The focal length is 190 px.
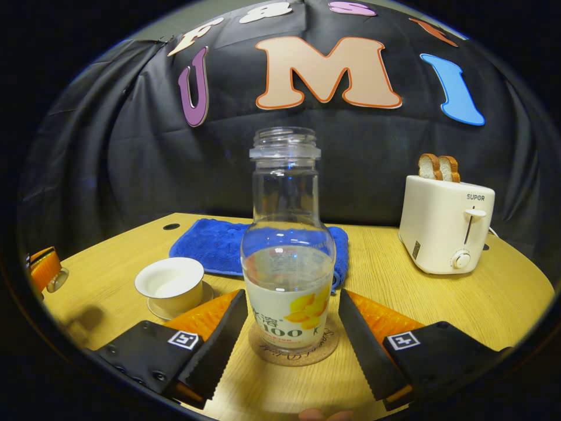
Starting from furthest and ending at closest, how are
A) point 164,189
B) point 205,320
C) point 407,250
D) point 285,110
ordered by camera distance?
point 164,189
point 285,110
point 407,250
point 205,320

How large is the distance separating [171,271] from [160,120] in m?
0.676

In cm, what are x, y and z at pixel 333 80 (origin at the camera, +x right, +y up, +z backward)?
(12.2, 37.6, -35.0)

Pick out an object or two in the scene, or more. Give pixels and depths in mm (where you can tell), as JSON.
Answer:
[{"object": "uncapped water bottle", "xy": [287, 257]}, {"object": "round cork coaster", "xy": [294, 359]}, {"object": "white teacup", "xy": [170, 285], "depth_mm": 172}, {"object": "white toaster", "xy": [446, 224], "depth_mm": 189}]

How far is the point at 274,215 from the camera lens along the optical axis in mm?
101

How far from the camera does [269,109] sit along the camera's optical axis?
0.437 m

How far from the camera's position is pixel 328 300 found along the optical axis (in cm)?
11.5

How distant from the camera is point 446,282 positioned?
0.616ft

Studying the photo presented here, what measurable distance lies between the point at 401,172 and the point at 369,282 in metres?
0.318

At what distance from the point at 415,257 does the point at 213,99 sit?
0.713m

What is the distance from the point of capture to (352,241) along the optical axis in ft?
1.342

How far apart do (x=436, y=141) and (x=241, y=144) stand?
0.535 metres

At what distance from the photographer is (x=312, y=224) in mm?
103

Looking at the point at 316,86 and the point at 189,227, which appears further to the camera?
the point at 189,227

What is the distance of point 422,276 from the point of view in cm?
22.4

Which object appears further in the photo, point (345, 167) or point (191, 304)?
point (345, 167)

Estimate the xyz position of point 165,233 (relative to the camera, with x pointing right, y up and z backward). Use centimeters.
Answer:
(-36.0, -7.6, -49.9)

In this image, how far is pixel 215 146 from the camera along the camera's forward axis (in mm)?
536
